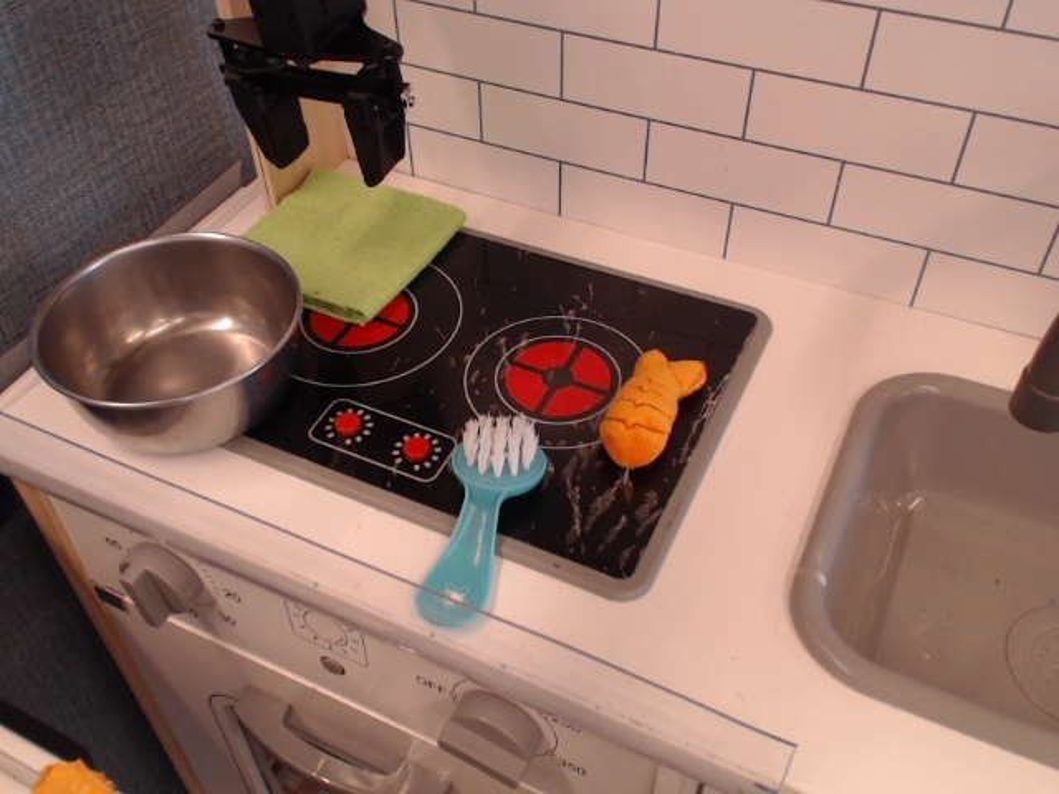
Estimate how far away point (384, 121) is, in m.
0.455
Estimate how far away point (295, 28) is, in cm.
43.2
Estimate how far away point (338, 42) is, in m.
0.444
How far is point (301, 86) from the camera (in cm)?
46.5
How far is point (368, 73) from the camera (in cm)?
44.4
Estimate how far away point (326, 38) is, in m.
0.446
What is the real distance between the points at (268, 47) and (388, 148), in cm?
6.9
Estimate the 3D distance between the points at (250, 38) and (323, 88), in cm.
3.9
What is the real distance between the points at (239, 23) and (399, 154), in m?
0.093
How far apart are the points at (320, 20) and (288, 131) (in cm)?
7.6
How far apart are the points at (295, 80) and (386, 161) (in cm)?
5.4
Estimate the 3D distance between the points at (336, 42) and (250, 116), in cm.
6.5
